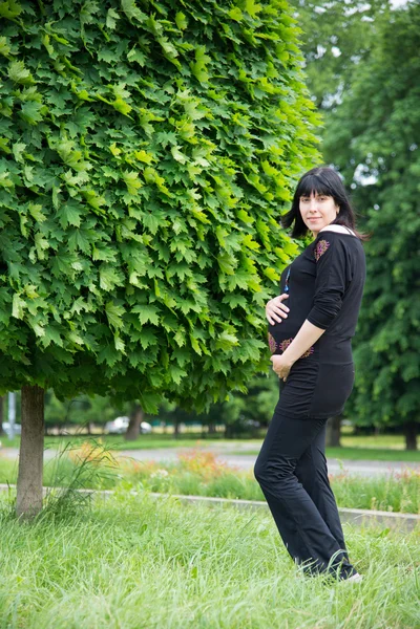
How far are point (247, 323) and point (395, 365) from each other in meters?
13.7

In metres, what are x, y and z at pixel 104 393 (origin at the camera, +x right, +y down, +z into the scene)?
(-0.72, 0.54, 4.88)

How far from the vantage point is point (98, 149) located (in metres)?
4.01

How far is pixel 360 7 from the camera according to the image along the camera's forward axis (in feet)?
62.4

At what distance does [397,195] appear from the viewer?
17.3 m

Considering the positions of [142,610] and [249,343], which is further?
[249,343]

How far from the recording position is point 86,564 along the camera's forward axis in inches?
141

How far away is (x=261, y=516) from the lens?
5.30m

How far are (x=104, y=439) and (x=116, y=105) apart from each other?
2972 millimetres

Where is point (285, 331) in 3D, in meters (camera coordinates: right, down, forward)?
(0.38, 0.09, 3.66)

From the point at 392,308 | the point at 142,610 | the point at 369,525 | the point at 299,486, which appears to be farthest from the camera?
the point at 392,308

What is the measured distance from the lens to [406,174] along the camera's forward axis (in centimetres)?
1767

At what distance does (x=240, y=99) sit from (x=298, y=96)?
0.63 m

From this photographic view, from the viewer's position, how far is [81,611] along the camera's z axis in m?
2.64

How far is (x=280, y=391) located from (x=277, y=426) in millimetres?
194

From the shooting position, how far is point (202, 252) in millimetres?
4320

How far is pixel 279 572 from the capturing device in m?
3.54

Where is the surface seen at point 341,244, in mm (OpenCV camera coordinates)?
(643, -341, 3486)

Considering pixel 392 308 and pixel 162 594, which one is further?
pixel 392 308

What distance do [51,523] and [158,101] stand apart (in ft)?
8.49

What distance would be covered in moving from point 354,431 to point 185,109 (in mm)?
43793

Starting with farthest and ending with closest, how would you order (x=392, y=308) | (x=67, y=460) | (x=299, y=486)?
1. (x=392, y=308)
2. (x=67, y=460)
3. (x=299, y=486)
